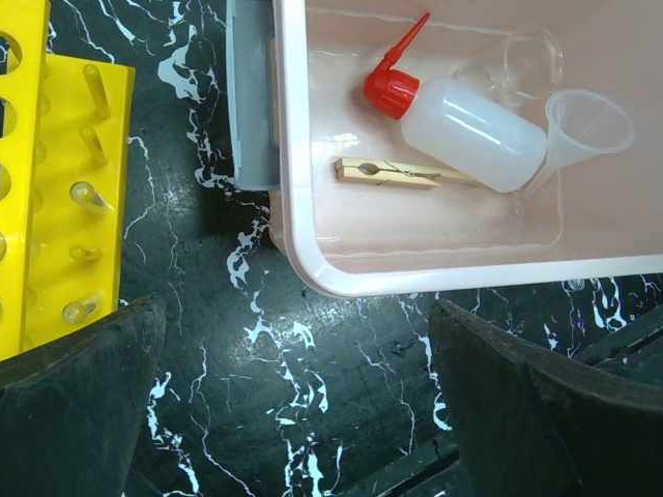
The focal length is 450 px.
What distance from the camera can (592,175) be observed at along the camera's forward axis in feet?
1.23

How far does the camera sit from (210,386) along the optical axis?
0.33 m

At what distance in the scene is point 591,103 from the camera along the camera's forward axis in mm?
372

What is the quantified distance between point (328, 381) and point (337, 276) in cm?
18.0

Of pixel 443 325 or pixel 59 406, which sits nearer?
pixel 59 406

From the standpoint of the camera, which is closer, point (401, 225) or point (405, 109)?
point (405, 109)

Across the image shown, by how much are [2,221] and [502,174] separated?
34.0cm

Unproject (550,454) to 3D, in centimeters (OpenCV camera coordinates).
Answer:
(3.8, 3.6, 8.0)

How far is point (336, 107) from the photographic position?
0.37 meters

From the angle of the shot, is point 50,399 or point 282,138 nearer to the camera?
point 50,399

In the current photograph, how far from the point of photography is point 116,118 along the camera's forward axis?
29.6 centimetres

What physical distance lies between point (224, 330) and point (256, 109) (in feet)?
0.59

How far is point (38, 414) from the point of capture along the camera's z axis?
75 mm

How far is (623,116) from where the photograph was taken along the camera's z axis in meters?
0.35

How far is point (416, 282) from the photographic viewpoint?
22.6 centimetres

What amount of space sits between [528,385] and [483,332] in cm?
2.5

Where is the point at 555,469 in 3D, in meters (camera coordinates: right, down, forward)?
(0.038, 0.038, 0.078)

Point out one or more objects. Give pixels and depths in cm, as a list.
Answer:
- rack [73, 155]: 28.6 cm
